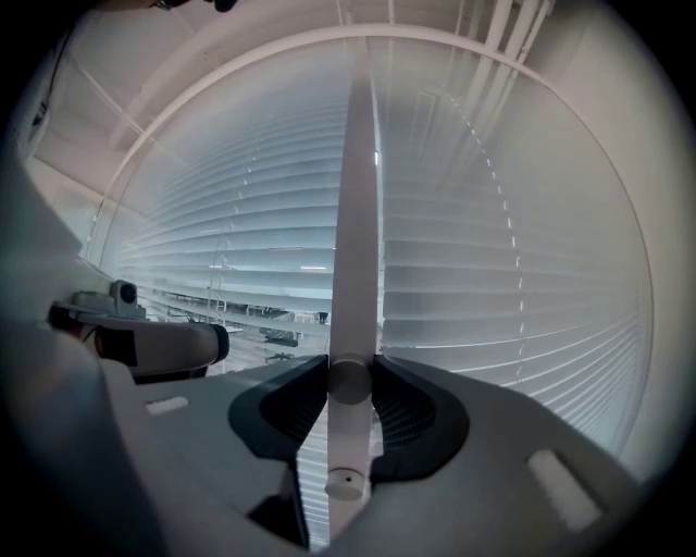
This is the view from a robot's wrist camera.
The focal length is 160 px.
Estimate how far from the lens the white wand near (353, 217) is. [cm] Digits only. -> 12.1
Tell me how far into the scene the spot at pixel (413, 171) sits, measured from the camera. [cm] Digits only. -> 17.3
What is the depth value of the spot at pixel (307, 418) (cm)? Digits only. -> 7.4
camera to the spot at pixel (411, 268) distance pls
[cm] Digits only. -> 15.3
Between the spot at pixel (347, 244) and the spot at pixel (239, 208), which is at greater depth? -> spot at pixel (239, 208)
Measure the straight-line distance from the spot at pixel (445, 401) to the white wand near (353, 217). [cm] Digits only. -> 12.2
camera to the spot at pixel (481, 263) distance pls
[cm] Digits only. -> 14.7
